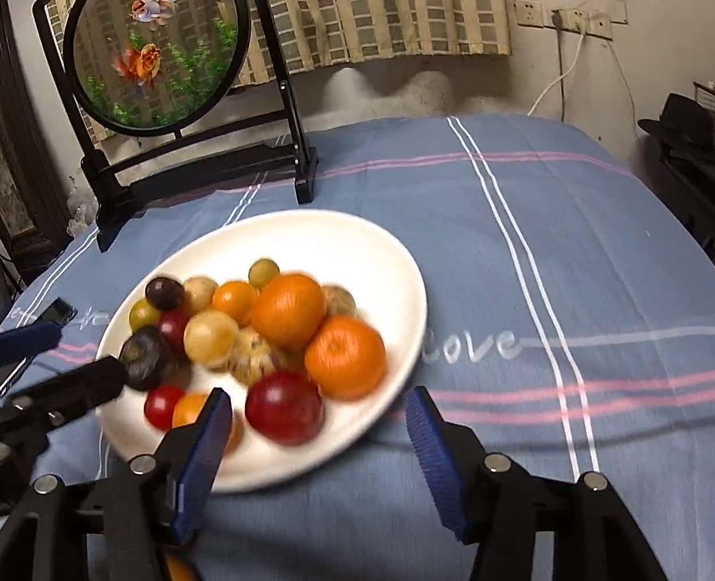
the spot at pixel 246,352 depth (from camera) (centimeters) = 20
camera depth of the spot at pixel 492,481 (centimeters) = 7
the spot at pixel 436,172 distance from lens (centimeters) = 39
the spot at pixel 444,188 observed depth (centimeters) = 36
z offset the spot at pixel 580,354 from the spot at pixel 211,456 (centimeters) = 11
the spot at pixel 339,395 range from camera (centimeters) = 19
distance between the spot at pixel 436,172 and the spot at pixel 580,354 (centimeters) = 27
